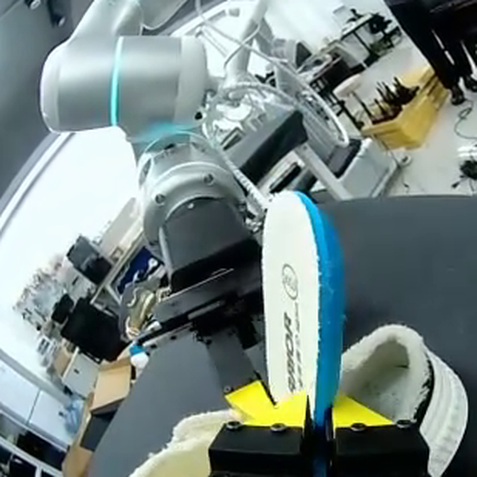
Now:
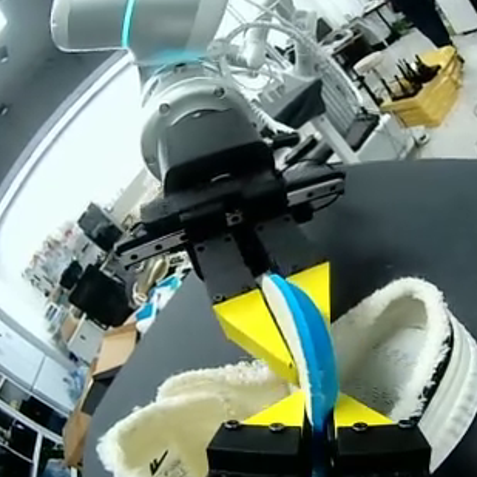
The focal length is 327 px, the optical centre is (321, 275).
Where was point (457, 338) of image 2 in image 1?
[438, 378]
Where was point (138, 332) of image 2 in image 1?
[132, 367]
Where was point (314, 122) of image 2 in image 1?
[297, 151]
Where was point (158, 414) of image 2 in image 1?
[171, 459]
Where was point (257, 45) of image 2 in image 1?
[237, 76]
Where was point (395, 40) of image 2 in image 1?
[374, 62]
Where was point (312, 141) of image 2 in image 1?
[296, 168]
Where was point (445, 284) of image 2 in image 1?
[425, 327]
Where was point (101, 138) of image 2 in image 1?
[87, 170]
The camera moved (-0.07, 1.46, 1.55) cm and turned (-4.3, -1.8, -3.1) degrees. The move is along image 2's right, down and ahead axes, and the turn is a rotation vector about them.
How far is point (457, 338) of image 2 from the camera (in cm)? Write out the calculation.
Match in image 1: (438, 378)
Lens distortion: too large to triangulate
Depth ~ 13.2 cm
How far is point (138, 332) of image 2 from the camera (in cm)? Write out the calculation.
Match in image 1: (132, 367)
Lens distortion: too large to triangulate
Depth ~ 129.5 cm
